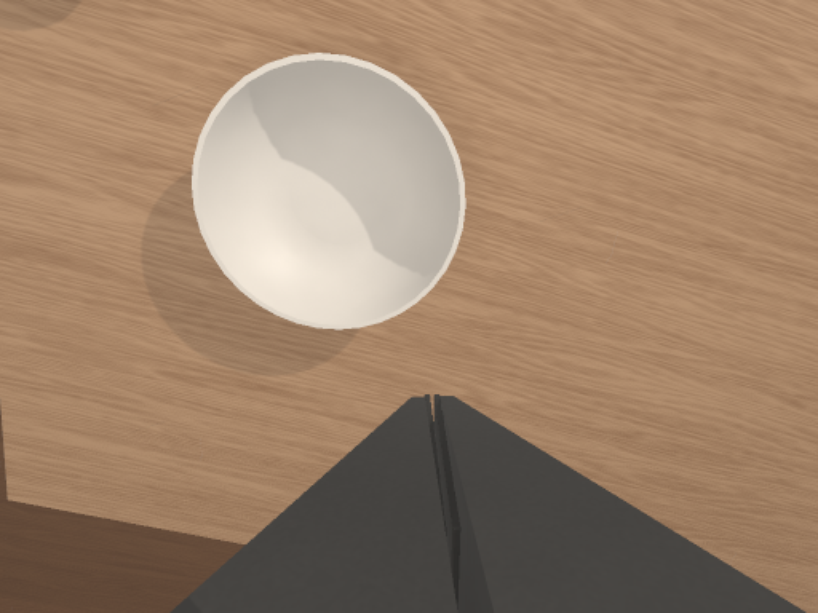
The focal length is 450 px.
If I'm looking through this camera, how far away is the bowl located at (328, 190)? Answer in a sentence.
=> In this image, the depth of the bowl located at (328, 190) is roughly 27.8cm.
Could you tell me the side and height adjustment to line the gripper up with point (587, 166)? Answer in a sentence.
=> The end effector points straight at point (587, 166) after shifting 11.1cm to the right and 3.6cm up.
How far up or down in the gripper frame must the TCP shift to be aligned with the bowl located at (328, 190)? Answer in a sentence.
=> In the gripper's frame, the bowl located at (328, 190) sits relative to its pointing line, up or down, at 2.2cm up.
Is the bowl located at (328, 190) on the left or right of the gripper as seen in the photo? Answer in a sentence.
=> Horizontally, the bowl located at (328, 190) is offset from the gripper to the left.
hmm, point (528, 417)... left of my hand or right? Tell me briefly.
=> Measured against the claw, point (528, 417) lies right.
